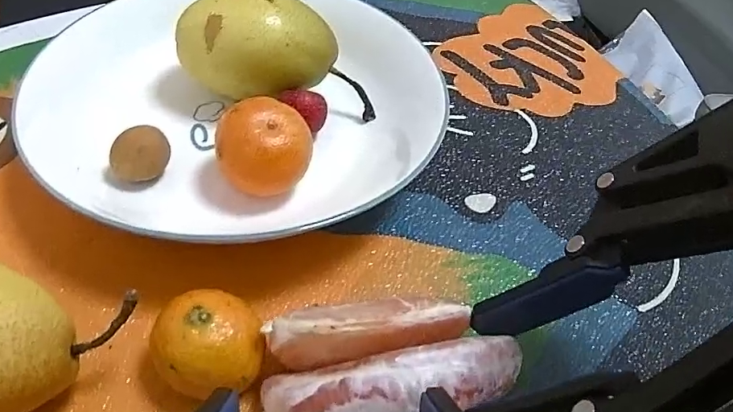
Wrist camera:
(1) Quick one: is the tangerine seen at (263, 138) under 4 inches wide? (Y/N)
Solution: Y
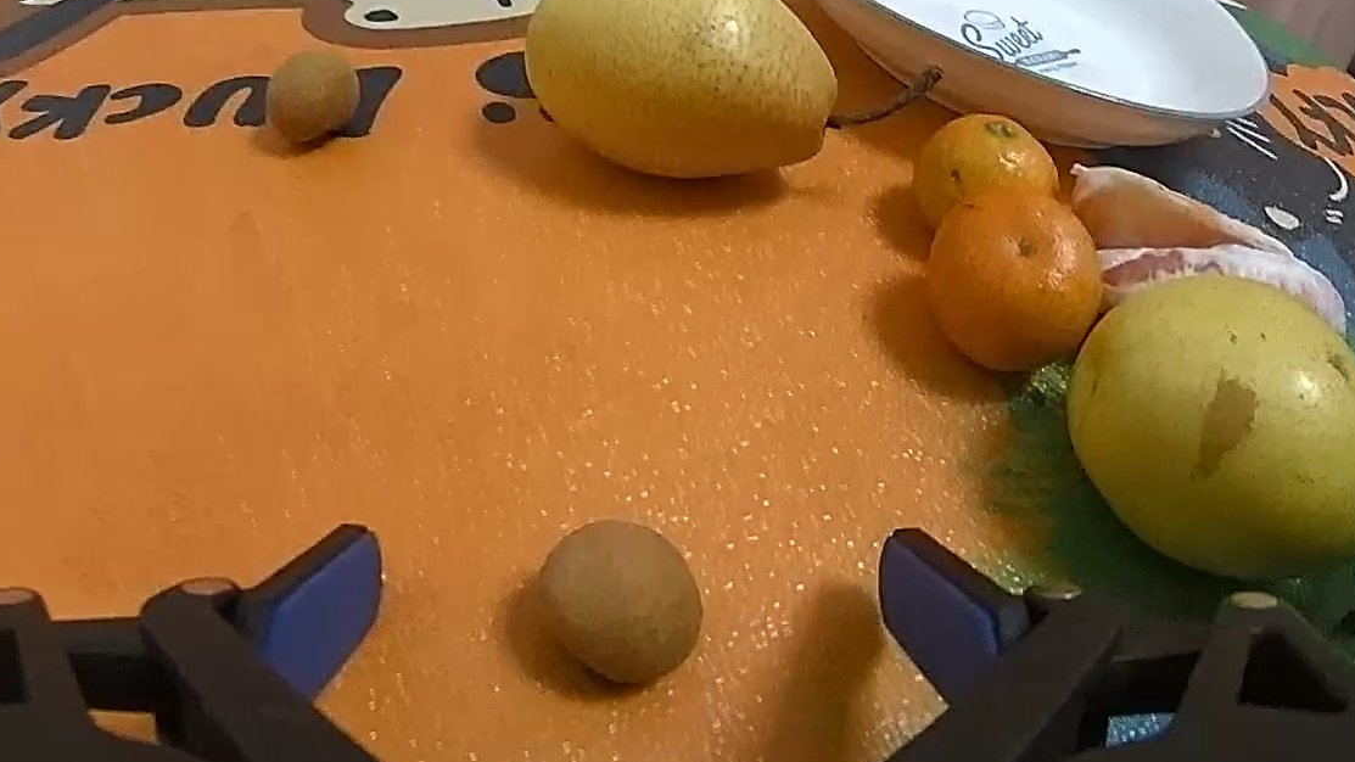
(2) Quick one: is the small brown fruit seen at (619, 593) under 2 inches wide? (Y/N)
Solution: Y
